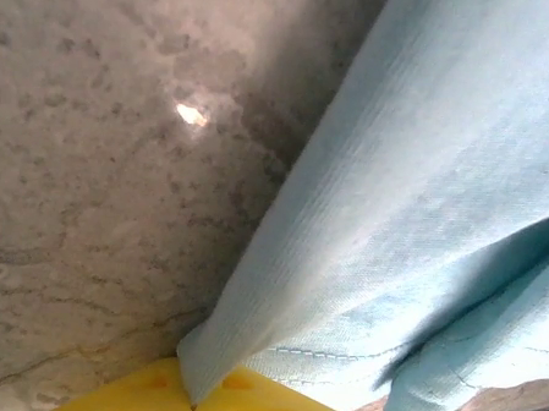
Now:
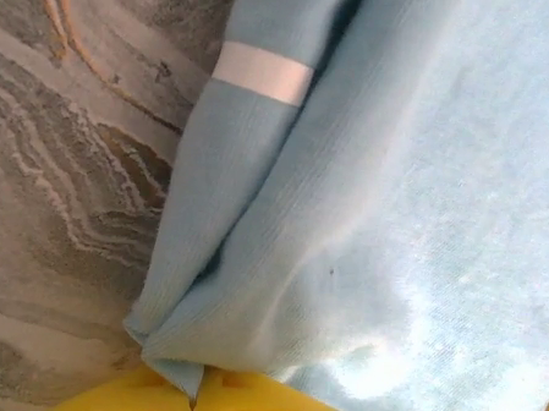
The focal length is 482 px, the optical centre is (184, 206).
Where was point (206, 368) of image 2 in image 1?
moved
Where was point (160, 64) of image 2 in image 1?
moved
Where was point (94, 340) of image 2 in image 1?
moved
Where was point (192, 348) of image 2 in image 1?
moved
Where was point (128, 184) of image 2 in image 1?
moved
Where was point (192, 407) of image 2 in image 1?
on the gripper
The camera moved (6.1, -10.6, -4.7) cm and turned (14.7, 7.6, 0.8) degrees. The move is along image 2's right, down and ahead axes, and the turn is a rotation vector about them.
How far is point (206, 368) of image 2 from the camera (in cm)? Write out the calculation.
Same point in image 1: it moved, so can't triangulate
Depth by eye ≈ 8.3 cm
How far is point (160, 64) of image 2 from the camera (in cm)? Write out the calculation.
Same point in image 1: it moved, so can't triangulate
Depth by eye ≈ 6.4 cm
